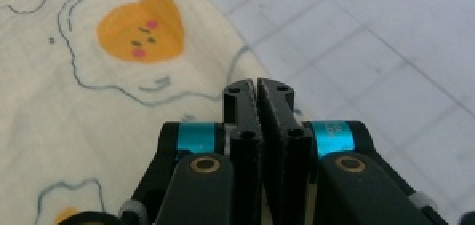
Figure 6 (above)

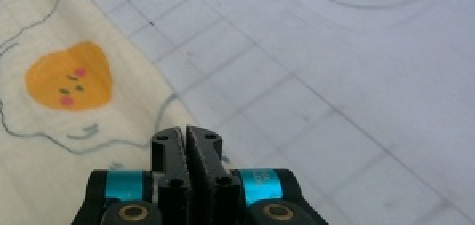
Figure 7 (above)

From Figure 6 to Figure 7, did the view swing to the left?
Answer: no
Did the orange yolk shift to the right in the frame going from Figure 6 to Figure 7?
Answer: no
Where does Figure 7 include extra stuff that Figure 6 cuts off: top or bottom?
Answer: top
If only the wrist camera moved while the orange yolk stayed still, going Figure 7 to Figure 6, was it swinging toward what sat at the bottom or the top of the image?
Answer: the bottom
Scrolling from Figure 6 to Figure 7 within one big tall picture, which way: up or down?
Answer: up
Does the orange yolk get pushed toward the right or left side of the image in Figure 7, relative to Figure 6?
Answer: left
